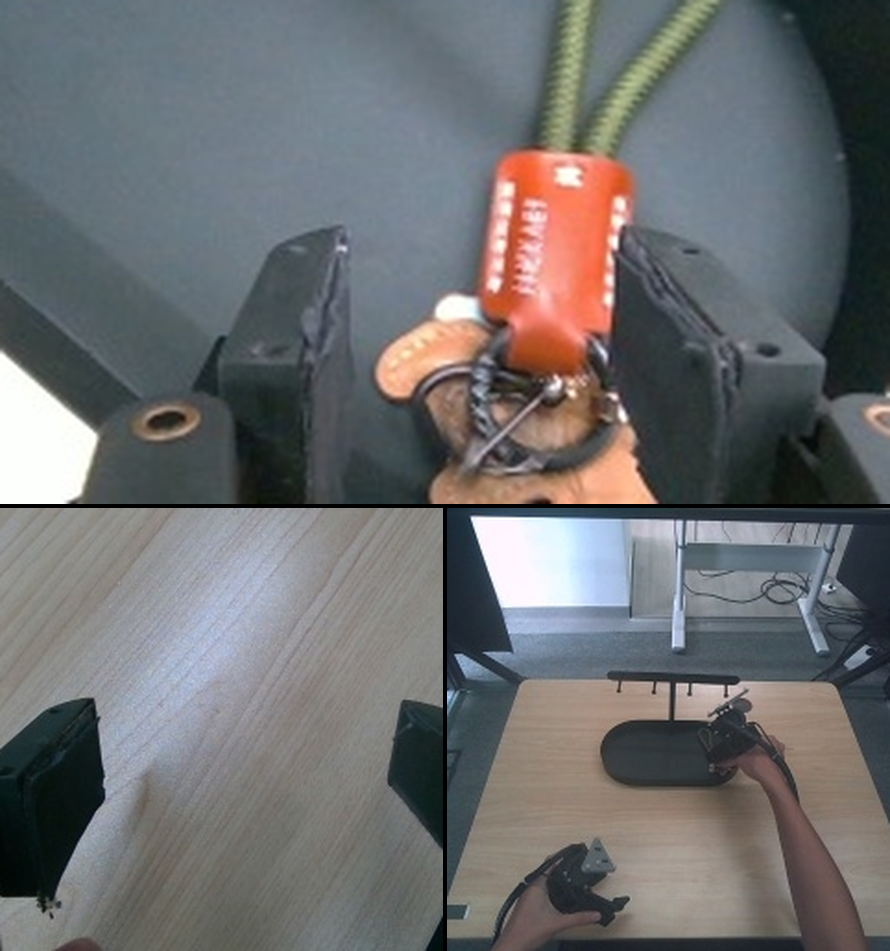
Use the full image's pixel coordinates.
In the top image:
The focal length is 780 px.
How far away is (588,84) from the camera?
0.534 feet

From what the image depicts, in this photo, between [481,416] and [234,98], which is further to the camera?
[234,98]

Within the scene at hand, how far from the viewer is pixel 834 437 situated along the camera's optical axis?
0.224ft

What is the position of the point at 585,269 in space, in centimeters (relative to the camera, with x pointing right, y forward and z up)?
(2.5, 14.1, -0.3)

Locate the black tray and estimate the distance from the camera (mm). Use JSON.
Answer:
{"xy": [109, 48], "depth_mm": 162}

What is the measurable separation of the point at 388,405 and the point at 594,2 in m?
0.093

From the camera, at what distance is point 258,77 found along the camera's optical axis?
0.162 meters

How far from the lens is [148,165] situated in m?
0.158

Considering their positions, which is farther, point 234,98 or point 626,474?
point 234,98

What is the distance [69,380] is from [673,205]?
124 millimetres

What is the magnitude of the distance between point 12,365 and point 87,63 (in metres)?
0.065

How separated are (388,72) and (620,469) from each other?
91 mm

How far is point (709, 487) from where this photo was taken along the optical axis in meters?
0.078

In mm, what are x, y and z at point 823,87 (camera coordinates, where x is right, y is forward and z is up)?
(78, 162, 34)

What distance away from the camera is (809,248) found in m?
0.157

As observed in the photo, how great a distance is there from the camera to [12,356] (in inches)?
5.86

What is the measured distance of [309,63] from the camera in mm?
162
